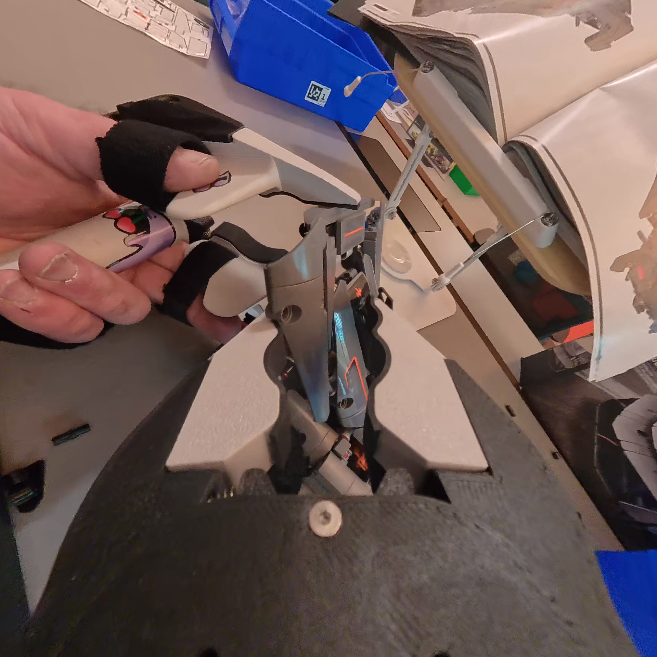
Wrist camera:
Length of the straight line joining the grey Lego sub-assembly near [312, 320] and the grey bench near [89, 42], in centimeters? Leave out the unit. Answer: 46.3
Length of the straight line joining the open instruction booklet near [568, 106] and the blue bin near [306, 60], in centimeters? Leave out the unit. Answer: 38.4
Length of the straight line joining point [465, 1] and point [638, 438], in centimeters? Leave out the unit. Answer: 51.3
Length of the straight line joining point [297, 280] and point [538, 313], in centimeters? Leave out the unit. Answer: 133.8
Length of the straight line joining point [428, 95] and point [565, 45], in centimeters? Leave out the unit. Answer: 10.5
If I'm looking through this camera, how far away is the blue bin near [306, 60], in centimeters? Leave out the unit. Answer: 42.6
